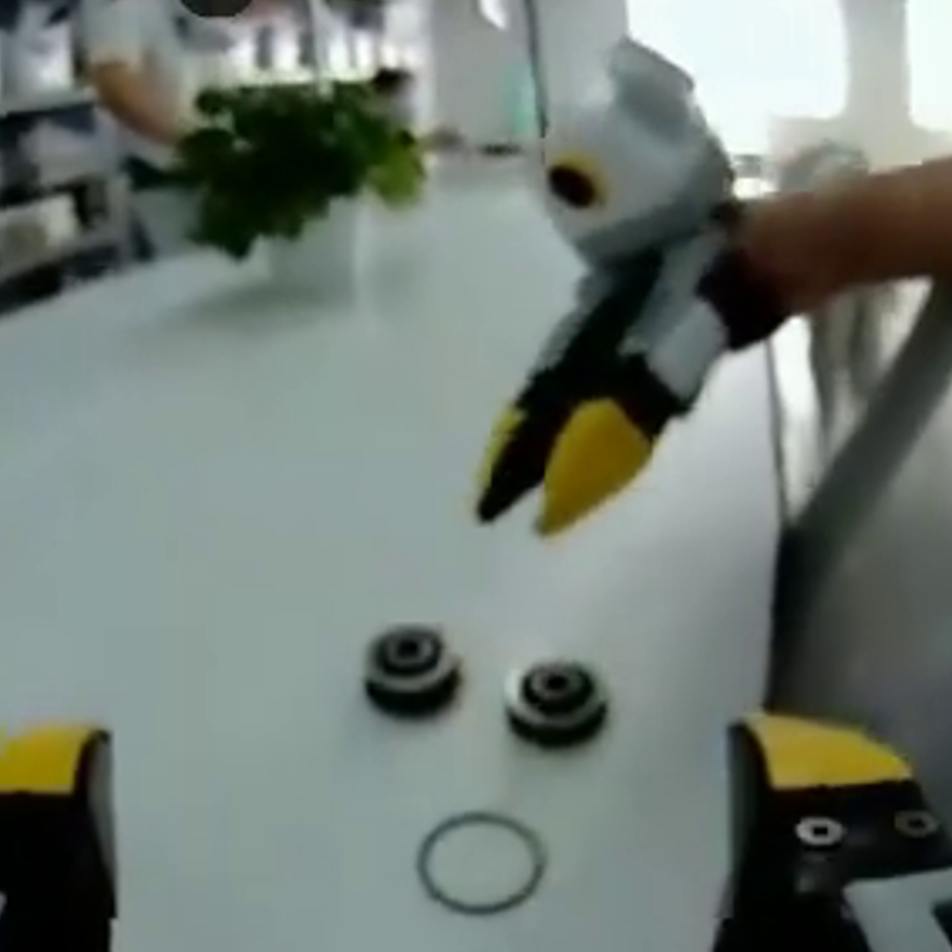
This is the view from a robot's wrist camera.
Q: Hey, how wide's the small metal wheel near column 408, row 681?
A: About 0.041m
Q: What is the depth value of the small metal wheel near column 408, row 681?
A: About 0.287m
